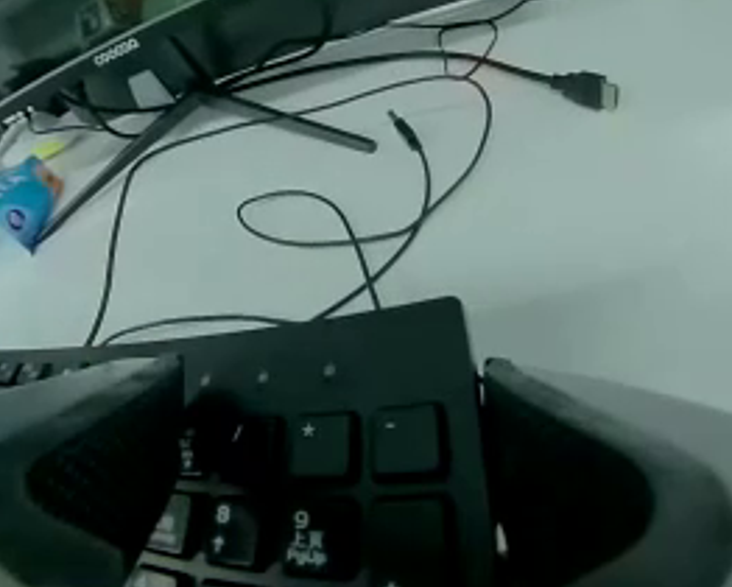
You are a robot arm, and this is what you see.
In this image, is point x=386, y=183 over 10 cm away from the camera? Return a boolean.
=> true
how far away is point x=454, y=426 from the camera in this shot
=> I'd say 10.3 cm.
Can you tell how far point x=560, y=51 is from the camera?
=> That's 25.7 cm.
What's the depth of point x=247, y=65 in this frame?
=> Depth: 37.4 cm.
